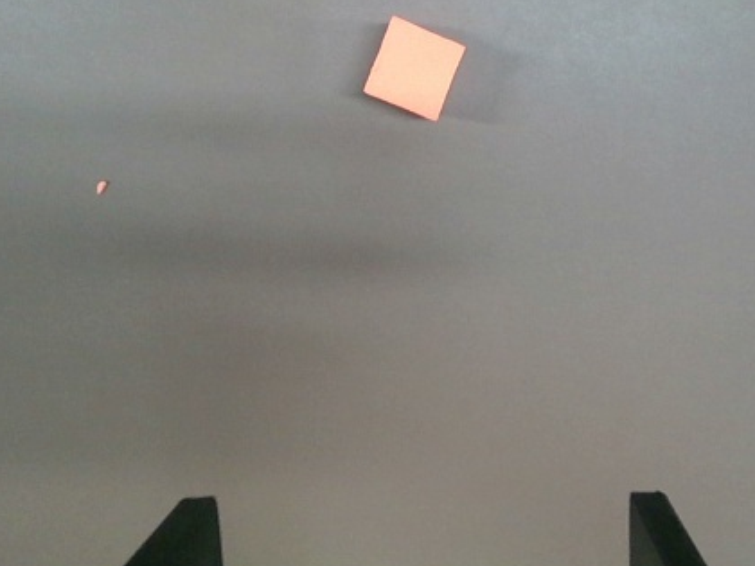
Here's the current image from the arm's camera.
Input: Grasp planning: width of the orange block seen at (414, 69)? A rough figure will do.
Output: 2 inches
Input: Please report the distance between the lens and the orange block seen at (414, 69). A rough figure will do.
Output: 21 inches
